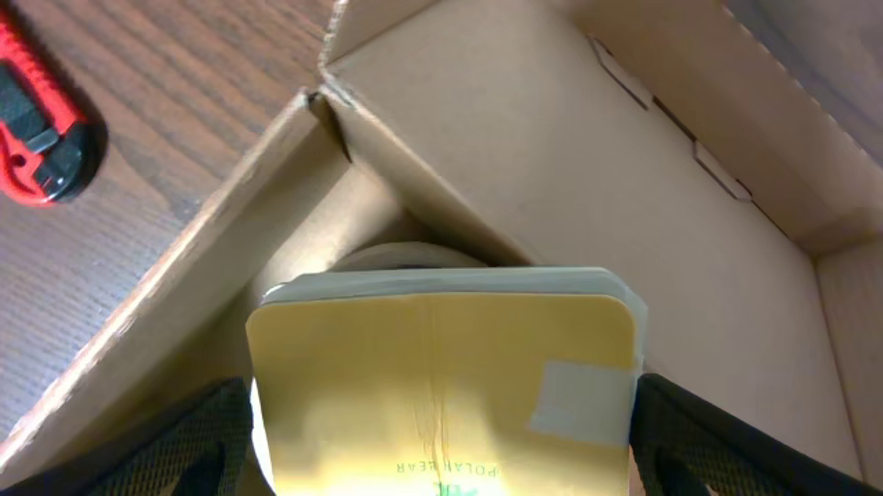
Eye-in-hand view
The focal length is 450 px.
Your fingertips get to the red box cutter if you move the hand 147 mm left, 38 mm up and 95 mm forward.
